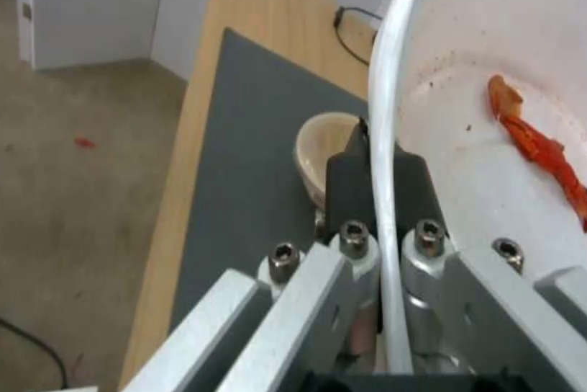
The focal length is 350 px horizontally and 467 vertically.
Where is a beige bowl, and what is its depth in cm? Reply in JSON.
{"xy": [324, 134], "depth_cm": 60.4}
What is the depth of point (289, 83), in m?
0.71
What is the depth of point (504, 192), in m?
0.19
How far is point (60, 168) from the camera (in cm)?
110.9
